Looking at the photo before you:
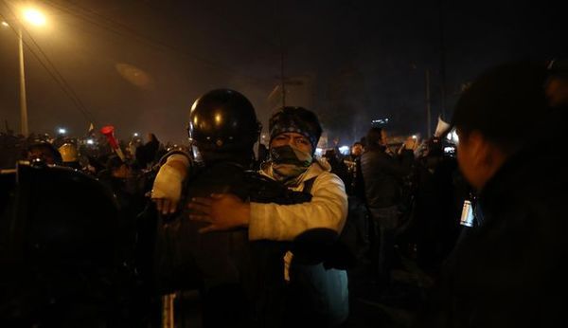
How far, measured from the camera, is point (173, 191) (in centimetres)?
186

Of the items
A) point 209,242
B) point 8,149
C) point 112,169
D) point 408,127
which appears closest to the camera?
point 209,242

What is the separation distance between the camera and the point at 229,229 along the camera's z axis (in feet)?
5.72

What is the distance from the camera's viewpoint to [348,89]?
45.8 metres

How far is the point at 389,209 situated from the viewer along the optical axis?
5.95m

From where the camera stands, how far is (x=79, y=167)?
732 centimetres

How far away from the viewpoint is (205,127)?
2031mm

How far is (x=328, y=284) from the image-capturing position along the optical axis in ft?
7.66

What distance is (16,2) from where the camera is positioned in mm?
12234

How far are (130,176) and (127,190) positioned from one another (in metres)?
0.62

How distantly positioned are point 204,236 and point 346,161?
33.0ft

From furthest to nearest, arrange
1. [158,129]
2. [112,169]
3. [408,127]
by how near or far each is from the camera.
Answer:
[158,129], [408,127], [112,169]

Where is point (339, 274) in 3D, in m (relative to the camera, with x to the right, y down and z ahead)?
(0.39, 0.77, 2.45)

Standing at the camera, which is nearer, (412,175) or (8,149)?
(412,175)

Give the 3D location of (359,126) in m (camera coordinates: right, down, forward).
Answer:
(10.30, -5.12, 47.97)

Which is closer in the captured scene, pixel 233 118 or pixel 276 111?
pixel 233 118

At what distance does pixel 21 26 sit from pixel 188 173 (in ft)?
50.0

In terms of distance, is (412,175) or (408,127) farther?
(408,127)

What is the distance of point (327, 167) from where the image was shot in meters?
2.53

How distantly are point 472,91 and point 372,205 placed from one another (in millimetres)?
4942

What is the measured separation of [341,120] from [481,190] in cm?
4560

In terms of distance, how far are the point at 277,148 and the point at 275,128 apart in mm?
306

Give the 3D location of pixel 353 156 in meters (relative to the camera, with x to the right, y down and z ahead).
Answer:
(2.12, -0.22, 10.66)
